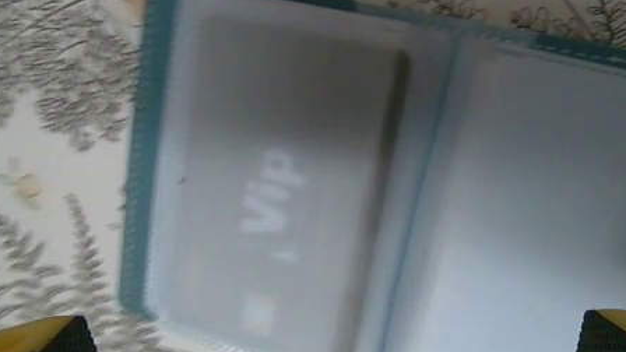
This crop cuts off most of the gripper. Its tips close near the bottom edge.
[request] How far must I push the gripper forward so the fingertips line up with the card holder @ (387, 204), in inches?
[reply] 1.6
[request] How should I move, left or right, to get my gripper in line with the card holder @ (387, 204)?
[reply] right
